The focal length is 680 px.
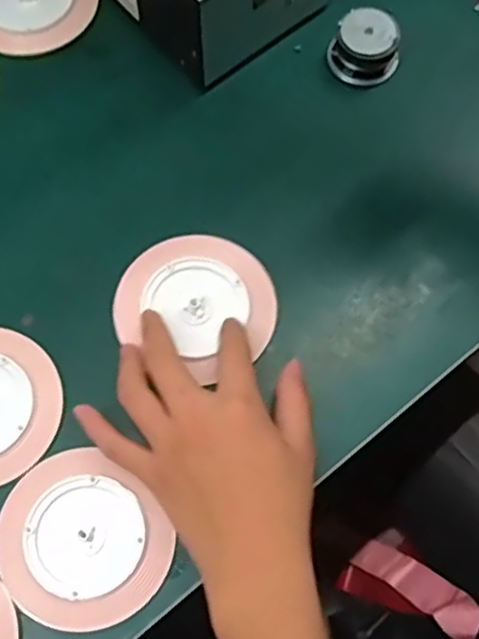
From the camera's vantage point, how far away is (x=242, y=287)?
44.5 cm

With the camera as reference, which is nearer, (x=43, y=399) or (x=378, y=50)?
(x=43, y=399)

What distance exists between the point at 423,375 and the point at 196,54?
0.857 feet

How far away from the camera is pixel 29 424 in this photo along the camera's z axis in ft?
1.344

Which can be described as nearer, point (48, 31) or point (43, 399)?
point (43, 399)

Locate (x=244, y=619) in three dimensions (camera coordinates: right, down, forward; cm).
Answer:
(0.3, 14.8, 32.3)

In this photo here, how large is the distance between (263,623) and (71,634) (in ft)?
0.382

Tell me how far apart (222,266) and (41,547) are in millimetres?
205

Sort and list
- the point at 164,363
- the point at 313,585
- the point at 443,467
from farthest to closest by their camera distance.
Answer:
the point at 443,467 → the point at 164,363 → the point at 313,585

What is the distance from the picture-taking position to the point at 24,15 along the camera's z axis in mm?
524

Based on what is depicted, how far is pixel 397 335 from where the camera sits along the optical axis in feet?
1.446

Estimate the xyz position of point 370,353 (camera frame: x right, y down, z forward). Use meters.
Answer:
(0.084, 0.023, 0.434)

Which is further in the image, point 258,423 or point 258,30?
point 258,30

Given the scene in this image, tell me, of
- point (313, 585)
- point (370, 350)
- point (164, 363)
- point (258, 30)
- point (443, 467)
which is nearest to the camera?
point (313, 585)

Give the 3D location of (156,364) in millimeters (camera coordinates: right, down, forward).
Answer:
(-47, 26, 387)

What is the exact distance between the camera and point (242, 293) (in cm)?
44.4

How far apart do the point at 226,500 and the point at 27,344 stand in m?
0.171

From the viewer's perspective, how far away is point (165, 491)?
36.0 cm

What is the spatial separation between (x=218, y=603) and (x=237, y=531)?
37 mm

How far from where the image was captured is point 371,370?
43.0 cm

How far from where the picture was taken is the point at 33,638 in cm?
36.5

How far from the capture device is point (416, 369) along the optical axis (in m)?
0.429

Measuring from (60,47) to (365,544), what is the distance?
506mm
